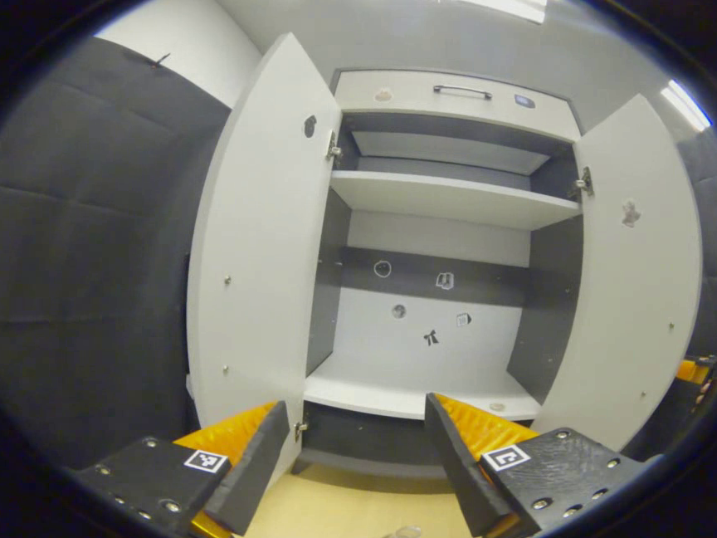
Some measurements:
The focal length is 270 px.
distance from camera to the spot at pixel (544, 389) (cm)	38.1
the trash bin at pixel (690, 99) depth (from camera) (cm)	Not found
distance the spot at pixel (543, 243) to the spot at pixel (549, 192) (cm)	14.6
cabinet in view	Yes
